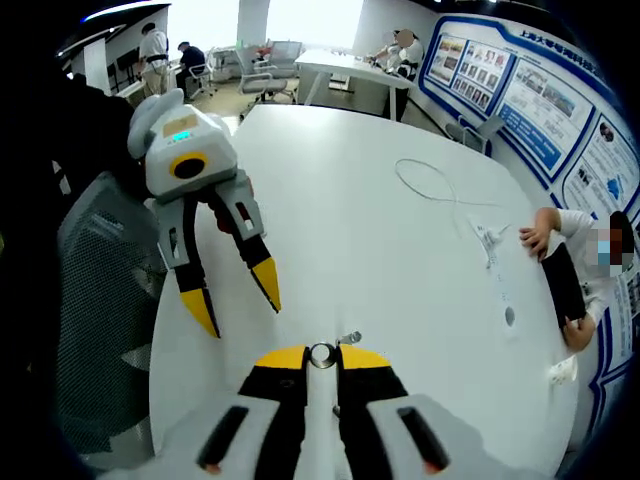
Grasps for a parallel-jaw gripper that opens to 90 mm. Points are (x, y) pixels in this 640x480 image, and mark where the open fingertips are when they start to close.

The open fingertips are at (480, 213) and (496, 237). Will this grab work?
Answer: No

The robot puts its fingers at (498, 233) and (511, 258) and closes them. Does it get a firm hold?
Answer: No

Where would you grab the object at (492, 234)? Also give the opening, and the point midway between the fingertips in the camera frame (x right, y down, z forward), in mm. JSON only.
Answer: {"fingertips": [[481, 227], [498, 252]], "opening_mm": 70, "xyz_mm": [363, -15, 354]}

